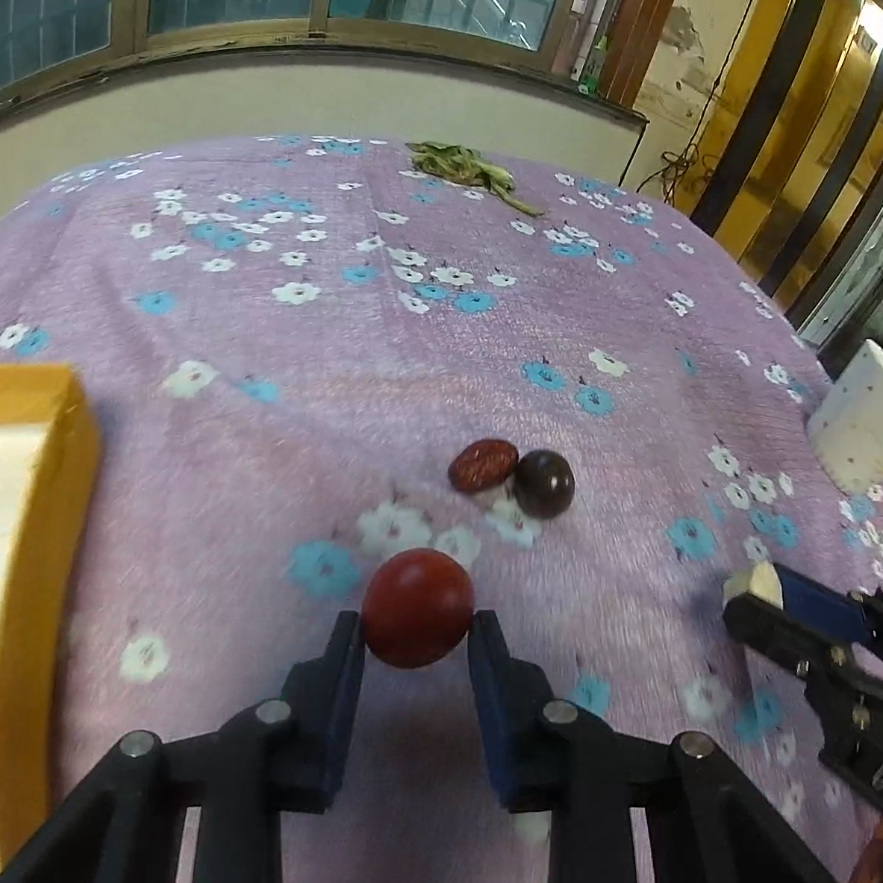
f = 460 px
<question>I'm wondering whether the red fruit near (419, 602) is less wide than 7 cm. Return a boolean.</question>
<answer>True</answer>
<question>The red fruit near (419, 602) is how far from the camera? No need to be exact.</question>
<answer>11 cm.</answer>
